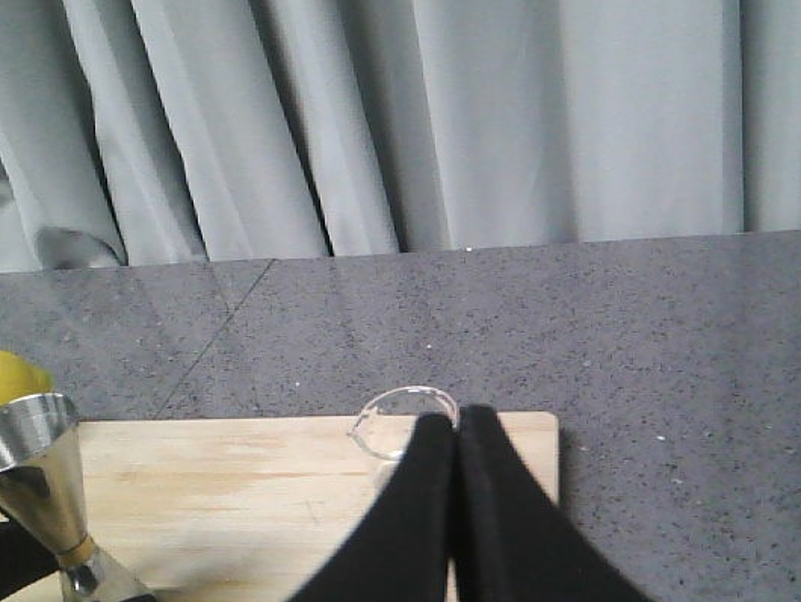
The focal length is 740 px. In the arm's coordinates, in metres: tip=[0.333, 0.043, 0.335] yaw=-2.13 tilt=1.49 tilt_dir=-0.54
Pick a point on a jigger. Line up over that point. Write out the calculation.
Jigger: pixel (27, 474)
Spot straight below the gripper: below the picture
Offset right in the picture ≈ -0.175 m
Offset up in the picture ≈ 0.124 m
Picture right, in the arm's axes = (cos(yaw), sin(yaw)) = (cos(-2.13), sin(-2.13)) = (-0.531, -0.848)
Picture up, in the arm's axes = (-sin(yaw), cos(yaw)) = (0.848, -0.531)
Move = offset right × picture right + offset up × picture up = -0.175 × (-0.531, -0.848) + 0.124 × (0.848, -0.531) = (0.198, 0.083) m
Goal = tip + move = (0.333, 0.043) + (0.198, 0.083) = (0.531, 0.126) m
Distance to move = √(0.198² + 0.083²) = 0.215 m
Already lined up (within 0.02 m)? 0.215 ≥ 0.02, so no
